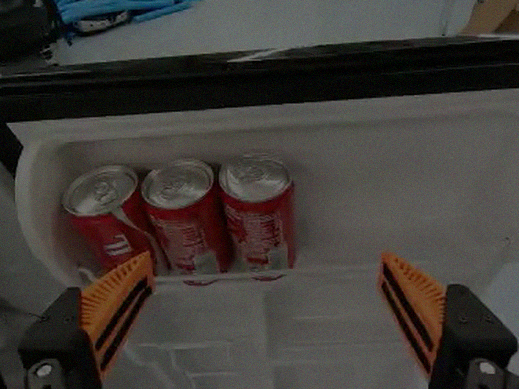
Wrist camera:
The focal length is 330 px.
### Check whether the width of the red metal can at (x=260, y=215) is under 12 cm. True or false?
True

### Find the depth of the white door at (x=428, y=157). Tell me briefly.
The white door at (x=428, y=157) sits about 26.7 cm away.

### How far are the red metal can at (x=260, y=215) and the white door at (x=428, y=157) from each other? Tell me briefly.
My estimate is 14.8 cm.

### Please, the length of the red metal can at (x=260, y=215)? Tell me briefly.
It's 9.1 cm long.

